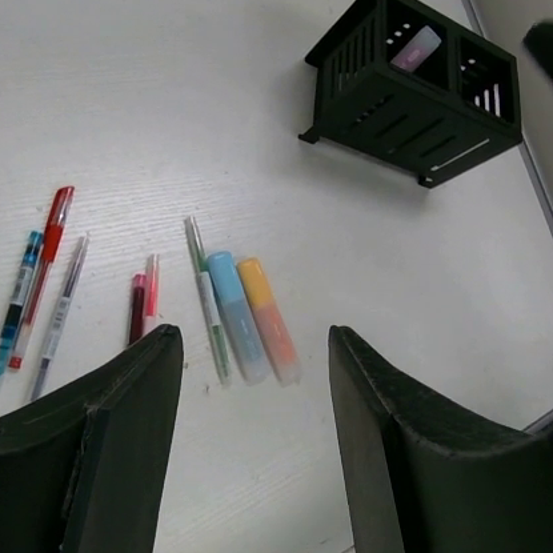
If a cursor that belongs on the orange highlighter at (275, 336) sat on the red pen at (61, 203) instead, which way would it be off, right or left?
Left.
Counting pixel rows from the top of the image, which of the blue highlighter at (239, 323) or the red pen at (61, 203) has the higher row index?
The blue highlighter.
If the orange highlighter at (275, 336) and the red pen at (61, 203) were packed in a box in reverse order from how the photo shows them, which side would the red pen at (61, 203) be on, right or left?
Right.
